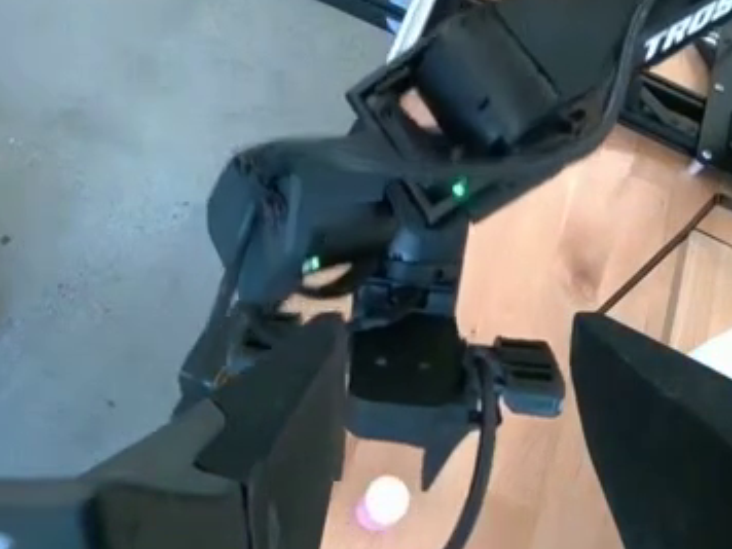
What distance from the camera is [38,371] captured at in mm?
1269

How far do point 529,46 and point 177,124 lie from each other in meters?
1.43

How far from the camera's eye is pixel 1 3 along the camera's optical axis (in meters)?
1.67

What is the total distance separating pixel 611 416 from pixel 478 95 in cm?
20.4

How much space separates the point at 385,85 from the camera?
30.1 cm

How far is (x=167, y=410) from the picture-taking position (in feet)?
4.17

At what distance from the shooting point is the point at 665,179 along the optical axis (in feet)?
2.16

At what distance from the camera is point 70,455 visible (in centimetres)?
121.0

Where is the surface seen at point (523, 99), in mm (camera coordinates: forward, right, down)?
(262, 63, -70)

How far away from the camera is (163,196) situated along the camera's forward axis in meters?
1.48

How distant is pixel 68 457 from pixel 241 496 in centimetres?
128.9

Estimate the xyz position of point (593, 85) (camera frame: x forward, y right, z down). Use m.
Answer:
(0.267, 0.093, -0.078)

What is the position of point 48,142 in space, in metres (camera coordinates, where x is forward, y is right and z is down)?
(1.498, -0.713, -0.297)

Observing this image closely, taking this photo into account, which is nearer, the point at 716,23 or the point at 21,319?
the point at 716,23

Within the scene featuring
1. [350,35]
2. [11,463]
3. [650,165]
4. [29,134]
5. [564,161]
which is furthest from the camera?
[350,35]

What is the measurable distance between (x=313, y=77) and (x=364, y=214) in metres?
1.52

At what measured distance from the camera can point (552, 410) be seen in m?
0.35

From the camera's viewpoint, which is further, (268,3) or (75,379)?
(268,3)

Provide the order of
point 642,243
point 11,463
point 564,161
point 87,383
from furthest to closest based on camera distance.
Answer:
1. point 87,383
2. point 11,463
3. point 642,243
4. point 564,161

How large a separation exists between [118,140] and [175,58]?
292 mm

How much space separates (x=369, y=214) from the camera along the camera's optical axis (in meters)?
0.29

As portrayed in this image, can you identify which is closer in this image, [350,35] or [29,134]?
[29,134]

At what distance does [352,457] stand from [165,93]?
4.451 ft
